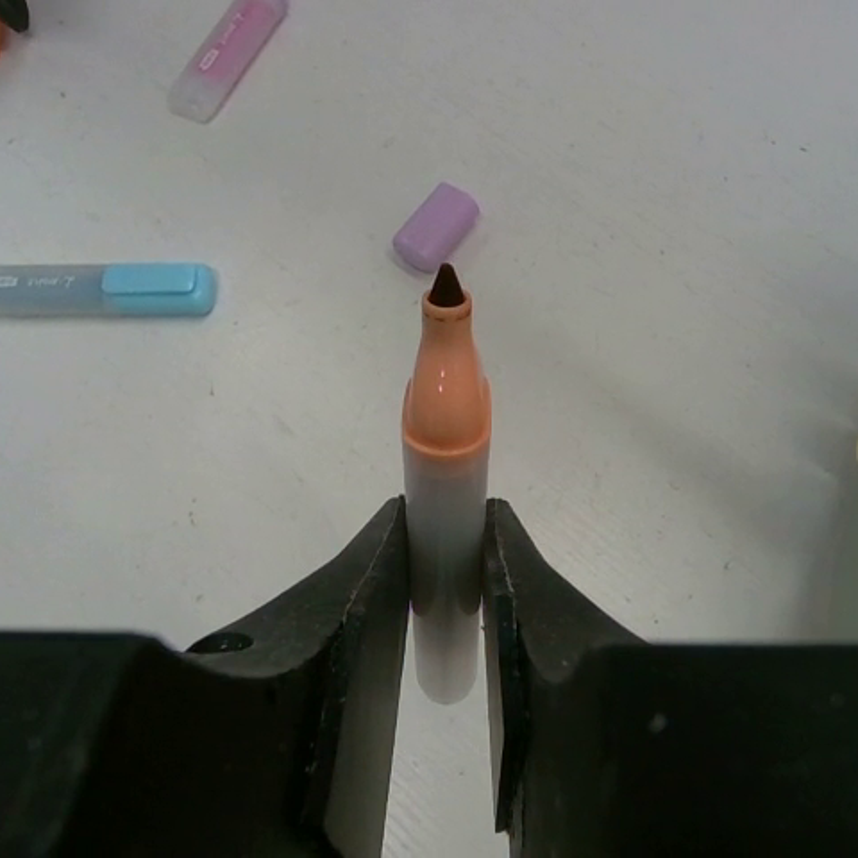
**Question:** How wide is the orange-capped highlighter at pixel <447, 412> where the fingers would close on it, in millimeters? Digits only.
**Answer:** 13

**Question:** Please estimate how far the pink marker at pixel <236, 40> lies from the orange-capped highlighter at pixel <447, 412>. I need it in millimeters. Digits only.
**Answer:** 336

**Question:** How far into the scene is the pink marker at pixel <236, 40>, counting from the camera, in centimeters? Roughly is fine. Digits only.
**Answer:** 35

